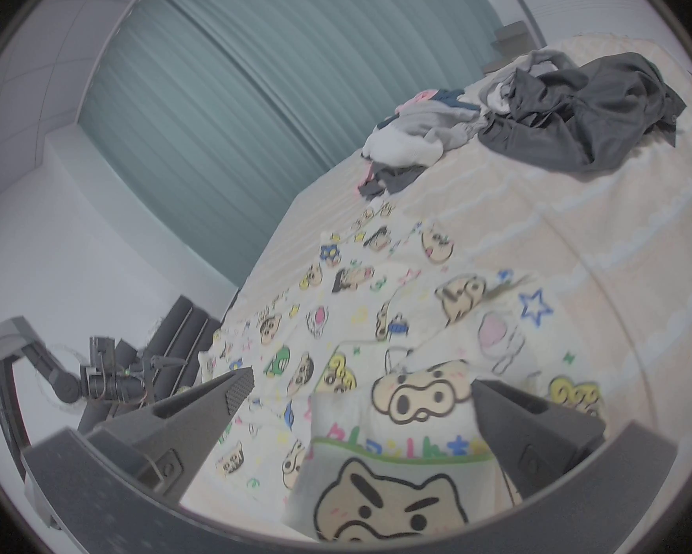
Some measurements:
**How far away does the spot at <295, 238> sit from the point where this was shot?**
around 60.9 centimeters

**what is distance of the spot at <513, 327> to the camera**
around 11.5 centimeters

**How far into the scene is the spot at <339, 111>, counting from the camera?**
around 110.3 centimeters

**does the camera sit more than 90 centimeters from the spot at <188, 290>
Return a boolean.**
true

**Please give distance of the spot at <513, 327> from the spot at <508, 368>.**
around 2.9 centimeters

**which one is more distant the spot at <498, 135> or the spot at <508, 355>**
the spot at <498, 135>

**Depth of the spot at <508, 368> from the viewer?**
around 10.1 centimeters

